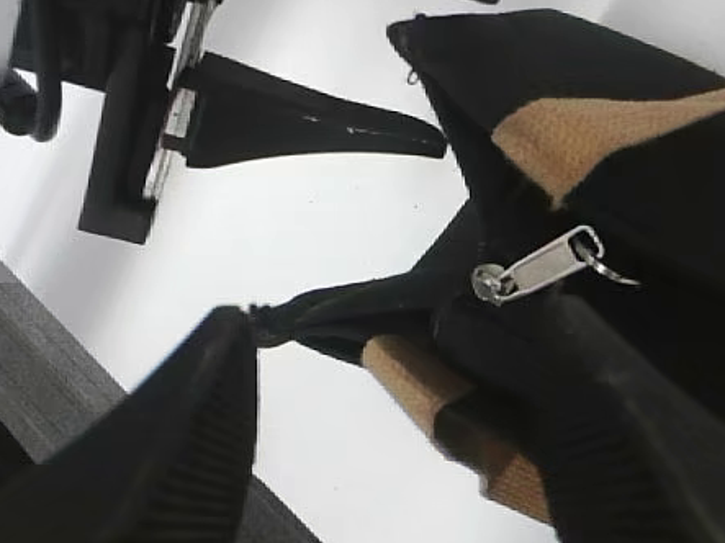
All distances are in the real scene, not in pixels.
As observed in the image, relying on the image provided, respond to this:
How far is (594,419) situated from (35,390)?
1846mm

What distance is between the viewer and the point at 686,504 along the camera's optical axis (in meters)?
0.071

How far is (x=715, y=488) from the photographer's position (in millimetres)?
73

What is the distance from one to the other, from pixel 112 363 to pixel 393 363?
0.370 meters

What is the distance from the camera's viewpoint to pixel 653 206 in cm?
19.4

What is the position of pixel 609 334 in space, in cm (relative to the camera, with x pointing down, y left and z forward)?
(0.8, -3.2, 10.5)

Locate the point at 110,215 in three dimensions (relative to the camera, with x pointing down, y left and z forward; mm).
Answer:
(-16, 68, 223)

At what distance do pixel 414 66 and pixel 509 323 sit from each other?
0.069 metres

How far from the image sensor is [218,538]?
4.25 inches

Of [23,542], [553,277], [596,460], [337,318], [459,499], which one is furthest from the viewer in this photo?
[459,499]

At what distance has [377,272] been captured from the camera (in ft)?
1.400

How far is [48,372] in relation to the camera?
5.760 feet

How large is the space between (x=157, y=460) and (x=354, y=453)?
1.205ft

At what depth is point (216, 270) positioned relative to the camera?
484mm

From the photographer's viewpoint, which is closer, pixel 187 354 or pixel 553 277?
pixel 187 354

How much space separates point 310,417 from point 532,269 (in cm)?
28.7

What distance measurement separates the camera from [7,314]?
181.5 cm

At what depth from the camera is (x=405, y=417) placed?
0.423 meters

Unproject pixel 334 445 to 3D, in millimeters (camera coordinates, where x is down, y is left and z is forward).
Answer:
(94, 15, 447)

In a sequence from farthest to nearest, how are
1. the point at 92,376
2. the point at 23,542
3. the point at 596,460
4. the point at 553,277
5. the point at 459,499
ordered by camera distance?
1. the point at 92,376
2. the point at 459,499
3. the point at 553,277
4. the point at 596,460
5. the point at 23,542

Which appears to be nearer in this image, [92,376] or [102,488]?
[102,488]

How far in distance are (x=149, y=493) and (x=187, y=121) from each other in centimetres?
15.3

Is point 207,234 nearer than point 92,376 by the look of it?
Yes
